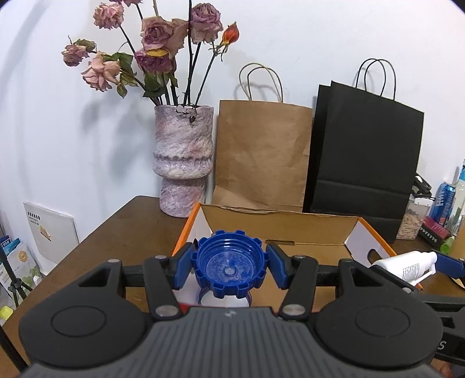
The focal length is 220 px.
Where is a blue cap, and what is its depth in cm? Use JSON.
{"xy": [230, 263], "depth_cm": 14.5}
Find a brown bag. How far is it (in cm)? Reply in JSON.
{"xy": [262, 139], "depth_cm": 44.7}
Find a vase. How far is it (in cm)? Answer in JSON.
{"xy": [183, 151], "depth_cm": 40.7}
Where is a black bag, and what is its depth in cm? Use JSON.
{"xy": [365, 143], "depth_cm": 37.3}
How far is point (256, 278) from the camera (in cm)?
12.9
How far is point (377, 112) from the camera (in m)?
0.349
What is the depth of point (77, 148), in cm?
57.9
